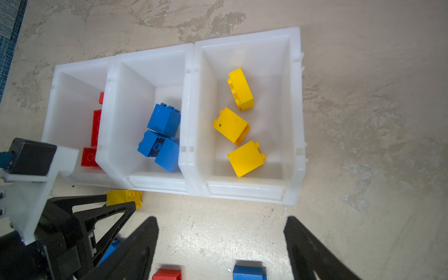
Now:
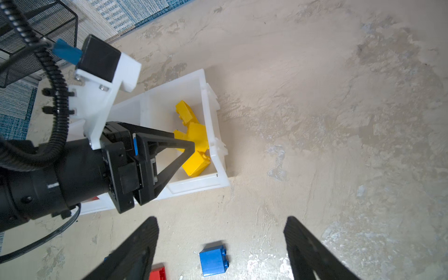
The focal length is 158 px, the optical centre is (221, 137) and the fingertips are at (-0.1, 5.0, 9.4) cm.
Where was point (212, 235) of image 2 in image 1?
[250, 253]
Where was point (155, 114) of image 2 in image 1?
[204, 80]
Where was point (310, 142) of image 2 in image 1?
[414, 174]
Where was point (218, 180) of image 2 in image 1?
[283, 196]
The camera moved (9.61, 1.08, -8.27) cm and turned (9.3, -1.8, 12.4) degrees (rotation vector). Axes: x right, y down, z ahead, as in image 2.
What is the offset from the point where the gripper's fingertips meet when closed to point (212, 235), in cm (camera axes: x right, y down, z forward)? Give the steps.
Same point in image 1: (250, 253)
Lens distortion: small
With the camera's turn undone = (250, 253) rotated by (-9.3, 1.8, -12.4) degrees = (291, 288)
Shift in x = 291 − 212 = 79 px
Pixels from centre = 291 − 221 = 70 px
Depth = (focal length × move right − pixels from centre × move ahead) ÷ shift = (158 × 9.61 − 70 × (-8.27)) ÷ 79 = (1518.38 − (-578.9)) ÷ 79 = 2097.28 ÷ 79 = 26.5 cm
Right of the camera ≈ -1.4 cm
Down from the camera ≈ 15.4 cm
Offset = (right, down, depth) − fingertips = (-1.4, 15.4, 26.5) − (-0.1, 5.0, 9.4) = (-1.3, 10.4, 17.1) cm
Between the fingers? no
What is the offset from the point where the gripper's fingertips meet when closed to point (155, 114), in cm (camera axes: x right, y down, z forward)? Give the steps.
Same point in image 1: (204, 80)
Lens distortion: small
With the camera's turn undone = (204, 80) rotated by (-9.3, 1.8, -12.4) degrees = (201, 112)
Shift in x = 201 − 155 = 46 px
Pixels from centre = 201 − 221 = -20 px
Depth = (focal length × move right − pixels from centre × move ahead) ÷ shift = (158 × 9.61 − (-20) × (-8.27)) ÷ 46 = (1518.38 − 165.4) ÷ 46 = 1352.98 ÷ 46 = 29.4 cm
Right of the camera ≈ -12.2 cm
Down from the camera ≈ -4.1 cm
Offset = (right, down, depth) − fingertips = (-12.2, -4.1, 29.4) − (-0.1, 5.0, 9.4) = (-12.1, -9.1, 20.0) cm
Between the fingers? no
